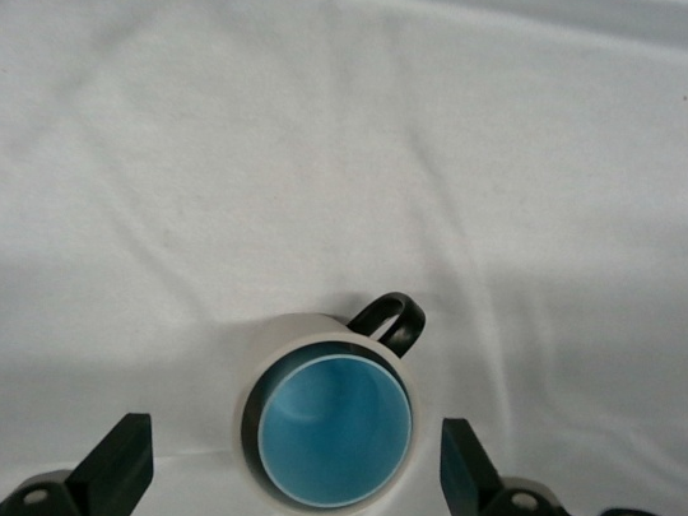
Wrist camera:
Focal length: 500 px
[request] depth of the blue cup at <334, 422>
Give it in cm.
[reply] From the viewpoint of this photo, the blue cup at <334, 422> is 28.6 cm away.
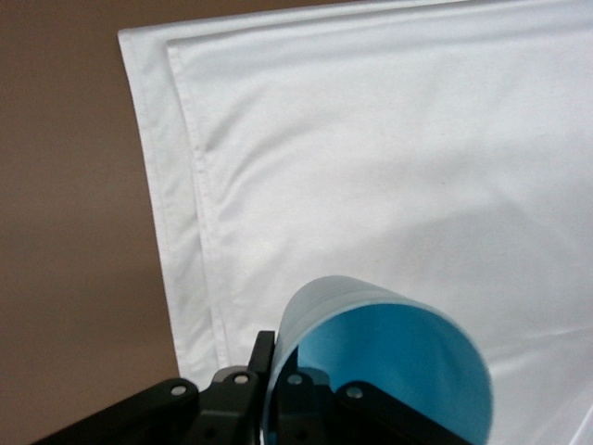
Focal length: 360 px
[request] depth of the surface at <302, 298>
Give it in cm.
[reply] From the viewpoint of this photo, the surface at <302, 298> is 18.4 cm away.
